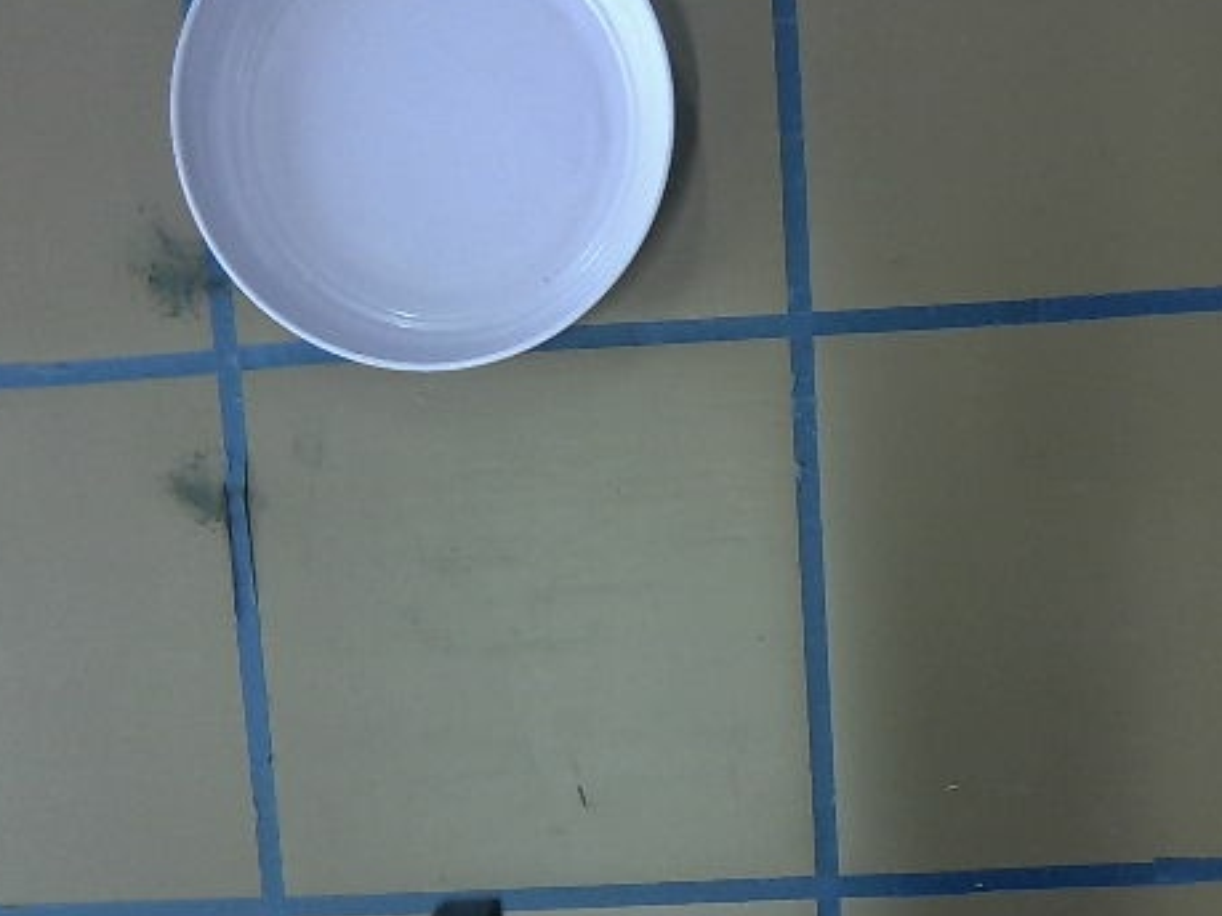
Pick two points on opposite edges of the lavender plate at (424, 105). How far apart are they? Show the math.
Real size ≈ 20.0 cm
Edges: (169, 111), (674, 111)
Size in the image = 674 − 169 = 505 px
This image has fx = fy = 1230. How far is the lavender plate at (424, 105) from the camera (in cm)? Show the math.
Depth = focal length × real size / size in the image = 1230 × 20.0 / 505 = 48.7 cm
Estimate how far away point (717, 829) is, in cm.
52.8
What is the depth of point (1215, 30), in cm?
49.2
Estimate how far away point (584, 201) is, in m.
0.503
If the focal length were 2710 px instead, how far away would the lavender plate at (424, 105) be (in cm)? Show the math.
Depth = focal length × real size / size in the image = 2710 × 20.0 / 505 = 107.3 cm
